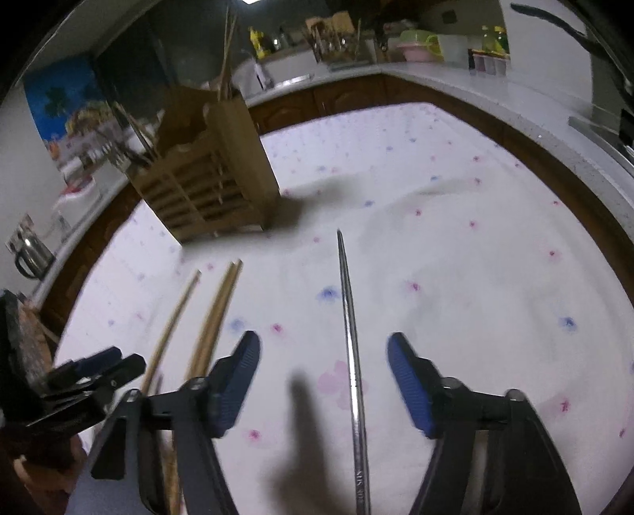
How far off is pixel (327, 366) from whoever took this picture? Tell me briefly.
Measured from the camera, pixel (327, 366) is 137 mm away.
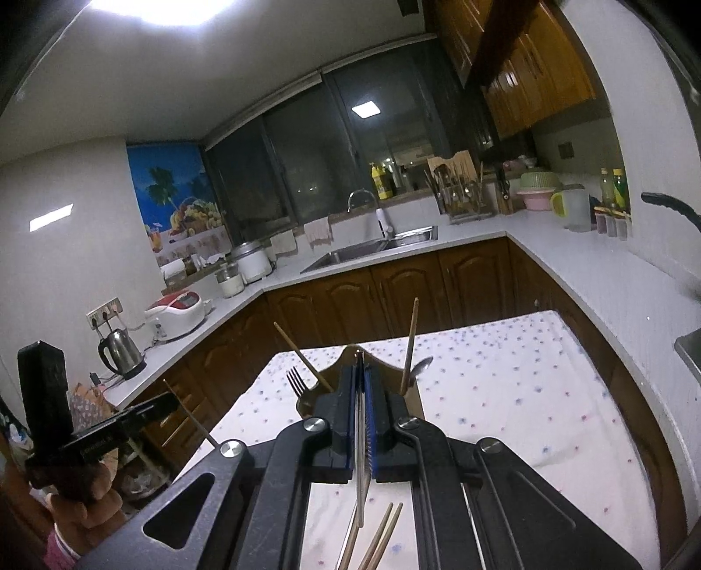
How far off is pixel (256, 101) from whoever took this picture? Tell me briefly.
Measured from the camera, pixel (256, 101) is 1729 mm away.
